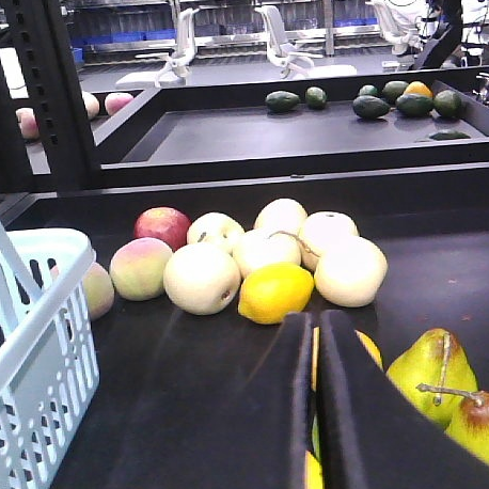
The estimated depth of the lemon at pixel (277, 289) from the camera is 22.6 inches.
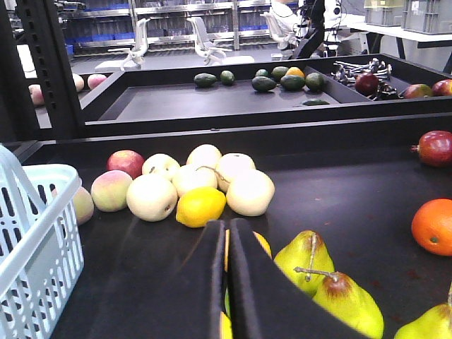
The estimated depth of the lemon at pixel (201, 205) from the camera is 22.6 inches.
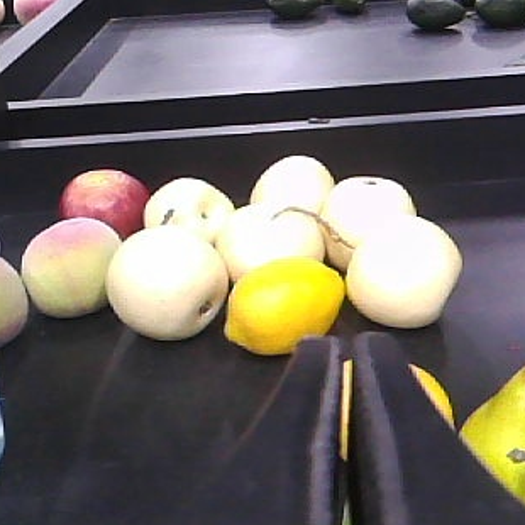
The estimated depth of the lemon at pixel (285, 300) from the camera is 22.6 inches.
